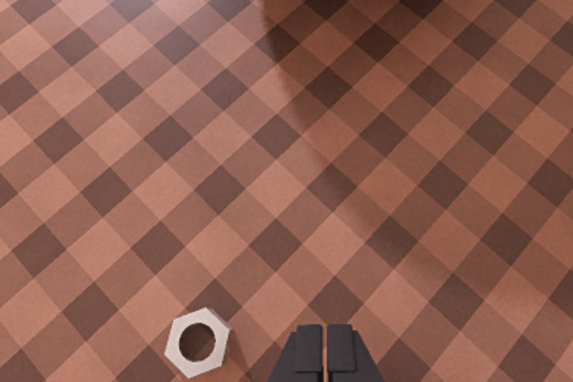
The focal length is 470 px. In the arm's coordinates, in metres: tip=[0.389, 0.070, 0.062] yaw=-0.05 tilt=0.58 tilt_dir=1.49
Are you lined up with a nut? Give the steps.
Nut: pixel (181, 335)
Where the gripper would land: (320, 336)
Offset right in the image ≈ -0.047 m
Offset up in the image ≈ 0.001 m
Image right, in the arm's axes = (cos(yaw), sin(yaw)) = (cos(-0.05), sin(-0.05)) = (0.999, -0.050)
Image up, in the arm's axes = (-sin(yaw), cos(yaw)) = (0.050, 0.999)
Move = offset right · image right + offset up · image up = -0.047 · (0.999, -0.050) + 0.001 · (0.050, 0.999) = (-0.047, 0.003) m
New position = tip + move = (0.389, 0.070) + (-0.047, 0.003) = (0.342, 0.073) m
Length of the move = √((-0.047)² + 0.003²) = 0.047 m
Lined up (within 0.02 m)? 0.047 ≥ 0.02, so no
